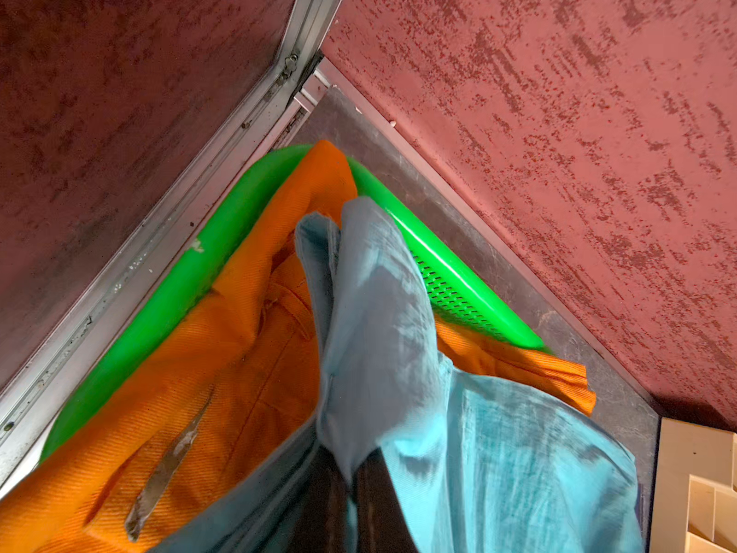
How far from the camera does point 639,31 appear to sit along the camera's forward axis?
23.5 cm

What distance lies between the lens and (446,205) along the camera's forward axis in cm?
40.7

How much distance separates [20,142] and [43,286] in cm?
12.4

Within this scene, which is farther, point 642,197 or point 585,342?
point 585,342

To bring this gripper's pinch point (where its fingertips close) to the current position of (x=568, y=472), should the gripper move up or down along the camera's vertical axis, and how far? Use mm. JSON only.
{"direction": "down", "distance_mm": 94}

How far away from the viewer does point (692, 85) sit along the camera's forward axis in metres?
0.246

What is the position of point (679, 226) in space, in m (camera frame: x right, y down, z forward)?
(0.323, -0.049, 0.342)

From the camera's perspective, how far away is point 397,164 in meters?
0.373

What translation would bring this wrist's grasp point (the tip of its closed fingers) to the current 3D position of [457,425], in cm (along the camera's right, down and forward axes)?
(6.6, 4.7, 12.3)

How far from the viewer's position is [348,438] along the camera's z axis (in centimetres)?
8.1

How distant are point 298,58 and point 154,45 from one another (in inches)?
9.50

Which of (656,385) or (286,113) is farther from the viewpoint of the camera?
(656,385)

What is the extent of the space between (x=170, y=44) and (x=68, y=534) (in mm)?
210

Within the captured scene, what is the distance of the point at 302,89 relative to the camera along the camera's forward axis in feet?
1.104

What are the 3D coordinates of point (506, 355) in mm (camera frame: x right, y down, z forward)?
(140, 75, 325)

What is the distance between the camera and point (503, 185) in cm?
40.2

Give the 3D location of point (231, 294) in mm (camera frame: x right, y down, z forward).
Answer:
(-76, 9, 166)

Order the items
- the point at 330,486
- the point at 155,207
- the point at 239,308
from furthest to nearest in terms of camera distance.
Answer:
the point at 155,207 → the point at 239,308 → the point at 330,486

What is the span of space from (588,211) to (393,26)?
29.2 centimetres

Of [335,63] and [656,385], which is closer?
[335,63]

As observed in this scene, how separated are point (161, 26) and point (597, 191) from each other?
0.406 m

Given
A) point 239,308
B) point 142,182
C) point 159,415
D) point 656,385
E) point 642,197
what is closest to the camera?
point 159,415

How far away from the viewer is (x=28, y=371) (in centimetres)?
23.3

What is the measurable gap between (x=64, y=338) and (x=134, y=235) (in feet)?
0.323

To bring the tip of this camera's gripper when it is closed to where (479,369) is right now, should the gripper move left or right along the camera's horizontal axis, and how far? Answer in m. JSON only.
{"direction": "right", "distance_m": 0.114}

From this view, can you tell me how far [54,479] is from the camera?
109 mm

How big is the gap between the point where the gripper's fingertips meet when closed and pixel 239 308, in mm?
104
